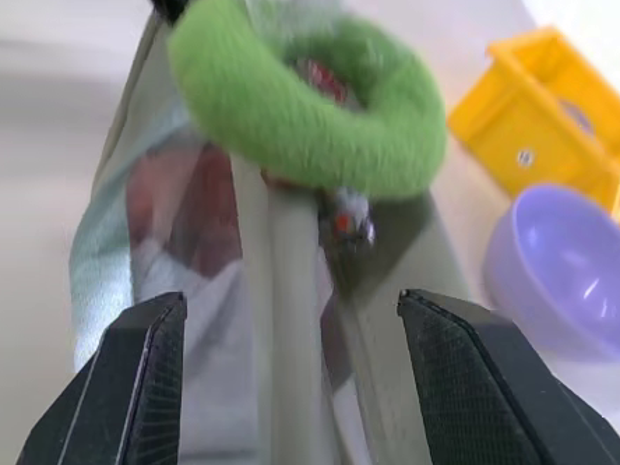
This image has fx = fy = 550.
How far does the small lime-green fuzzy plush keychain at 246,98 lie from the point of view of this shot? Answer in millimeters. I'd estimate 104 mm.
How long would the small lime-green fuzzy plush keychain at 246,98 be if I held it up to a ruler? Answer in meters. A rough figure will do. Probably 0.06 m.
